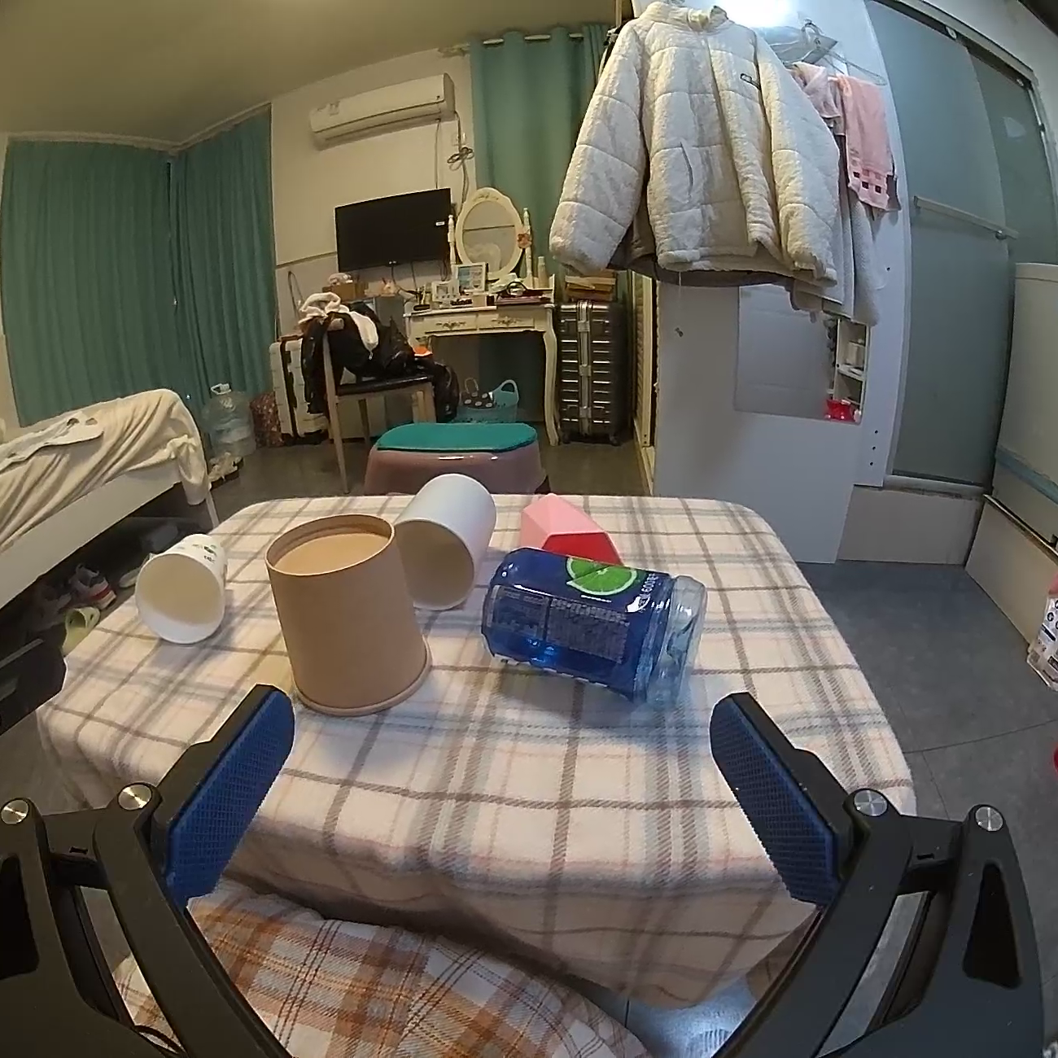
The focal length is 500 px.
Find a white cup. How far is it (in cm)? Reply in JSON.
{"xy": [181, 582], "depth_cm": 30.4}
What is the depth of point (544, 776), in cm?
21.8
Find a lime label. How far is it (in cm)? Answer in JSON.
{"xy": [592, 578], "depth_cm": 25.3}
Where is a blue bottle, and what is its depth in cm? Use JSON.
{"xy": [619, 630], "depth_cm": 22.8}
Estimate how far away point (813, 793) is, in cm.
6.5
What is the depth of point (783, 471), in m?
1.221
